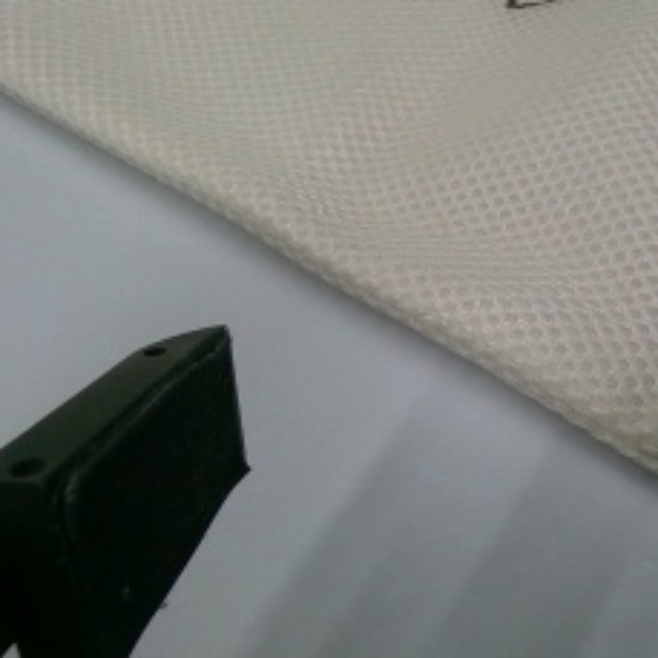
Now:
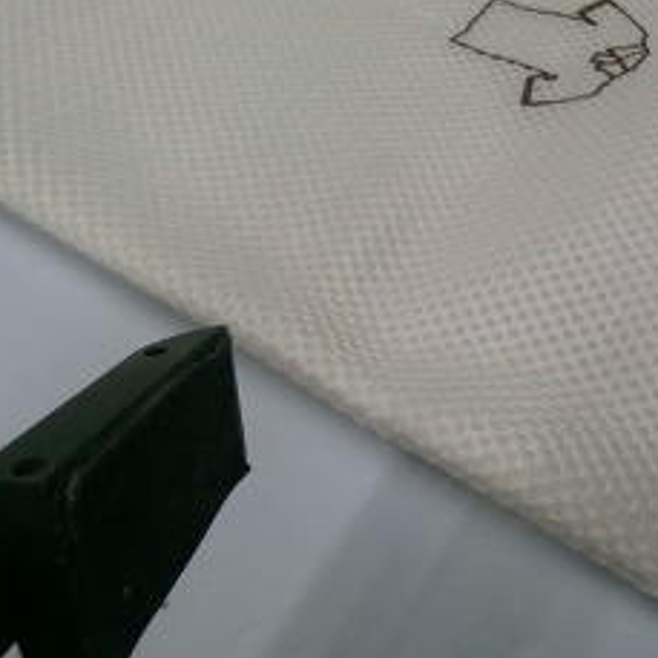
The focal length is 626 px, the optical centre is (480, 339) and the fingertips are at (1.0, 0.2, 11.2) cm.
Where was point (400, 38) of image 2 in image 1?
out of view
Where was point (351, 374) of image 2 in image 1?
[339, 244]
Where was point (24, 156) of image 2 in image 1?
[23, 42]
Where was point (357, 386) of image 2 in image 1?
[346, 255]
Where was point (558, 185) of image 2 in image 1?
[539, 77]
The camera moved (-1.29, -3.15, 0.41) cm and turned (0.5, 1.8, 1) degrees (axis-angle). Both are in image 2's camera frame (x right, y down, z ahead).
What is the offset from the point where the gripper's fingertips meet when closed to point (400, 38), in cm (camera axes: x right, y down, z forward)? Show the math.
In image 1: out of view, so can't triangulate
Estimated depth ≈ 21.2 cm
Right of the camera = (x − centre x) × depth ÷ focal length = (400 − 480) × 21.2 ÷ 626 = -2.7 cm
Down from the camera = (y − centre y) × depth ÷ focal length = (38 − 339) × 21.2 ÷ 626 = -10.2 cm
From the fingertips = (right, down, depth) − fingertips = (-2.7, -10.2, 21.2) − (1.0, 0.2, 11.2) = (-3.7, -10.4, 10.0) cm
Is that point where the fingertips would close? no
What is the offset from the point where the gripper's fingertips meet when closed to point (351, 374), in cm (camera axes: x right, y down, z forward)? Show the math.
In image 1: (339, 244)
Lens distortion: small
Without the rotation = (339, 244) rotated by (-0.5, -1.8, -1) degrees = (317, 252)
Disparity in y = 252 − 374 = -122 px
Pixels from centre = 252 − 339 = -87 px
Depth = (focal length × move down − pixels from centre × move ahead) ÷ disparity = (626 × (-3.15) − (-87) × 0.41) ÷ (-122) = (-1971.9 − (-35.67)) ÷ (-122) = -1936.23 ÷ (-122) = 15.9 cm
Right of the camera = (x − centre x) × depth ÷ focal length = (351 − 480) × 15.9 ÷ 626 = -3.3 cm
Down from the camera = (y − centre y) × depth ÷ focal length = (374 − 339) × 15.9 ÷ 626 = 0.9 cm
From the fingertips = (right, down, depth) − fingertips = (-3.3, 0.9, 15.9) − (1.0, 0.2, 11.2) = (-4.3, 0.7, 4.7) cm
Is that point where the fingertips would close? no
